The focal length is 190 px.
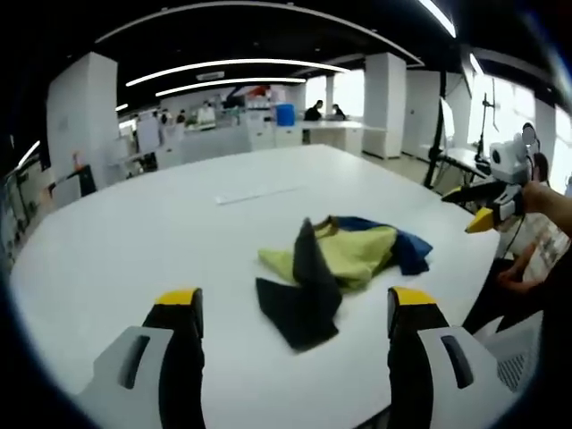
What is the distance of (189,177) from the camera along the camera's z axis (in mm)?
741

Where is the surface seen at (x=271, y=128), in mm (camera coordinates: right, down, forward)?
(-293, -1077, 2288)

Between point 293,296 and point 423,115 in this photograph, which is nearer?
point 293,296

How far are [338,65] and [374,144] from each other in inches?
113.72

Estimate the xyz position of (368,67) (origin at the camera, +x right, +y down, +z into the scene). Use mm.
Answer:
(1709, -3287, 3163)

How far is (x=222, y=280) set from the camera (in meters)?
0.30

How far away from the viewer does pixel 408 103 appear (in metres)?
3.48

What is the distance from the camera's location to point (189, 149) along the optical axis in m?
1.03

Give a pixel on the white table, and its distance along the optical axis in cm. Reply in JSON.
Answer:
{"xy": [134, 241], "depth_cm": 37.1}

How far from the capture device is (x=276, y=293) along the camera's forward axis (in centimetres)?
27.3

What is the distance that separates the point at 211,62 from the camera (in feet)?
10.60

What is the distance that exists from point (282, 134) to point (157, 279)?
2.39 m

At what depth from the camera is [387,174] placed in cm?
72.3

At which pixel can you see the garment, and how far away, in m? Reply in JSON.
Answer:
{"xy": [335, 268], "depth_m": 0.302}

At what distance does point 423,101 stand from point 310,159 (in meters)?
4.38

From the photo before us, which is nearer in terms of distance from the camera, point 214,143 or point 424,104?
point 214,143

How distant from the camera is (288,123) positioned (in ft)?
8.32

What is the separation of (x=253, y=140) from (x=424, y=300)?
2.43 m

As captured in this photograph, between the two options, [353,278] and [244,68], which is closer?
[353,278]
